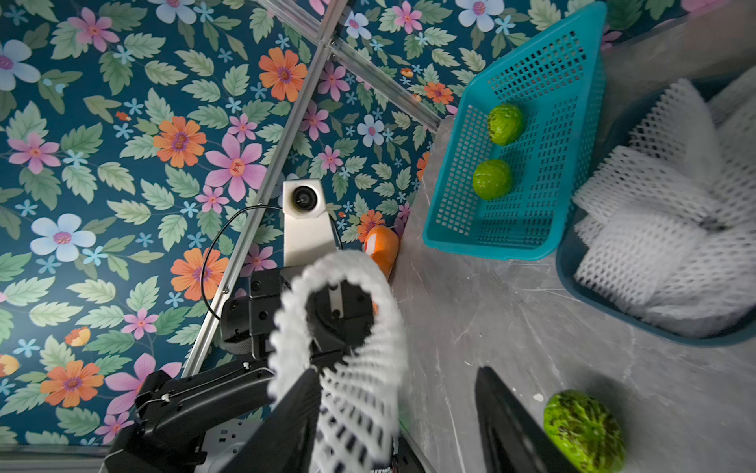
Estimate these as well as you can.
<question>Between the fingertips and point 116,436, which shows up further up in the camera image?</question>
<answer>The fingertips are further up in the camera image.</answer>
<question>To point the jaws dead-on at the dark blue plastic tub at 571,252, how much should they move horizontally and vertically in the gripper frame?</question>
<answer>It's 22.0 cm right and 8.0 cm down in the gripper's frame.</answer>
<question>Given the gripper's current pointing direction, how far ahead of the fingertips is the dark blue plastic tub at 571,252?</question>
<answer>Close to 22.1 cm.</answer>
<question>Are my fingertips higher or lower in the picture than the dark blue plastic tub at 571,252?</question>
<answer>In the picture, the fingertips appear lower than the dark blue plastic tub at 571,252.</answer>
